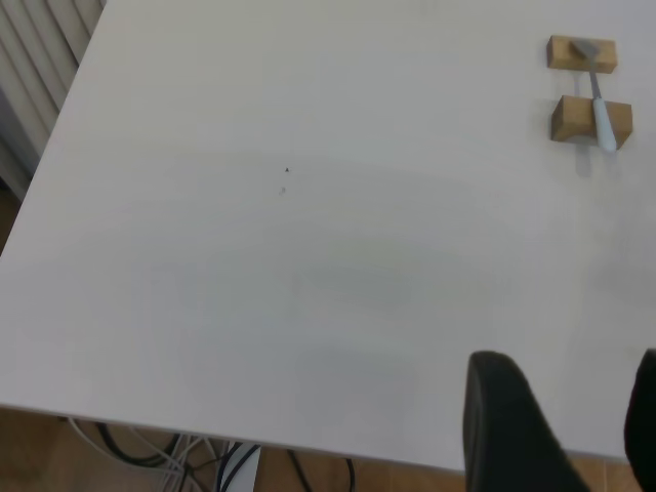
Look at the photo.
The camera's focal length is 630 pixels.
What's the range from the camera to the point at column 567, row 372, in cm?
47.0 centimeters
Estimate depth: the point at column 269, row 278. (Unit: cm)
50.6 centimeters
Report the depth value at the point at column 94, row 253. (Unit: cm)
51.7 centimeters
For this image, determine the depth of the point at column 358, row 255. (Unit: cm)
51.5 centimeters
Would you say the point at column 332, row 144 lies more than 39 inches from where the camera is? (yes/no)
no
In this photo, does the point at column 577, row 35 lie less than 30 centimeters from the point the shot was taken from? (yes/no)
no
